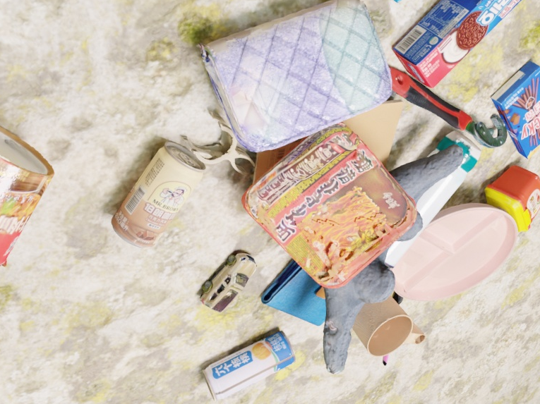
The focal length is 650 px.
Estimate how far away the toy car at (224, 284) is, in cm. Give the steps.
Opposite edges: (252, 256), (205, 306)
Real size ≈ 9.3 cm
Apparent size = √((252 − 205)² + (306 − 256)²) = 69 px
Depth = focal length × real size ÷ apparent size = 650 × 9.3 ÷ 69 = 87.6 cm
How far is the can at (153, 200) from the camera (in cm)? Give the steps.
Opposite edges: (189, 149), (126, 240)
Real size ≈ 12.8 cm
Apparent size = √((189 − 126)² + (240 − 149)²) = 111 px
Depth = focal length × real size ÷ apparent size = 650 × 12.8 ÷ 111 = 75.0 cm
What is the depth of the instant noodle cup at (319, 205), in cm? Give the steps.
Opposite edges: (287, 155), (377, 258)
Real size ≈ 17.5 cm
Apparent size = √((377 − 287)² + (258 − 155)²) = 137 px
Depth = focal length × real size ÷ apparent size = 650 × 17.5 ÷ 137 = 83.0 cm
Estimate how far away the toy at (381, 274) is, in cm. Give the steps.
Opposite edges: (452, 145), (328, 371)
Real size ≈ 36.2 cm
Apparent size = √((452 − 328)² + (371 − 145)²) = 258 px
Depth = focal length × real size ÷ apparent size = 650 × 36.2 ÷ 258 = 91.2 cm
